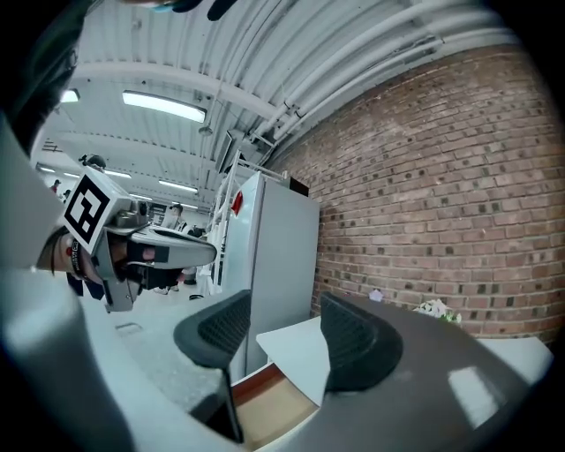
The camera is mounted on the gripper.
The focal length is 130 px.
the spot at <317, 133> depth (metres) = 1.31
the spot at <196, 119> distance from viewpoint (metres) = 1.29
range the spot at <228, 106> to the spot at <333, 228> (metres) = 2.13
measured distance the spot at <196, 119> to the spot at <345, 113> (metres) = 1.75
the spot at <361, 272>/the spot at <345, 113> farther from lens = spot at <345, 113>
camera range to the spot at <333, 228> (metres) = 0.98
